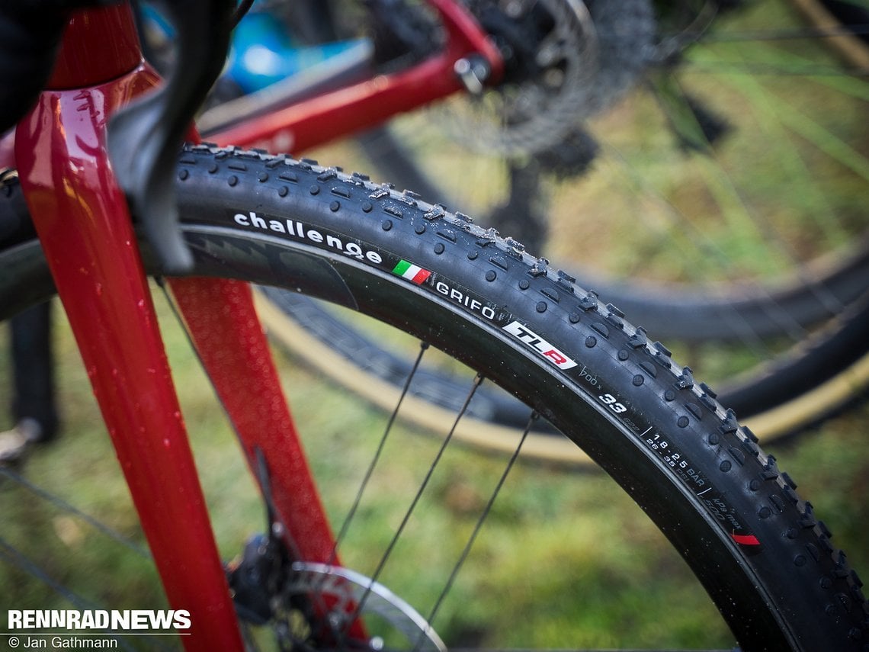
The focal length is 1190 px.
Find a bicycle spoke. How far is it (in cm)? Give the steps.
Pixel: (416, 499)
Endpoints: (350, 622), (480, 376)
Size in the image = sqrt((480 - 350)**2 + (622 - 376)**2) = 278 px
Real size ~ 20.0 cm
Distance from the camera = focal length * real size / size in the image = 1190 * 20.0 / 278 = 85.6 cm
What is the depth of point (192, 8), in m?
0.567
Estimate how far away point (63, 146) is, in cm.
71.9
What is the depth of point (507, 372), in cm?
75.8
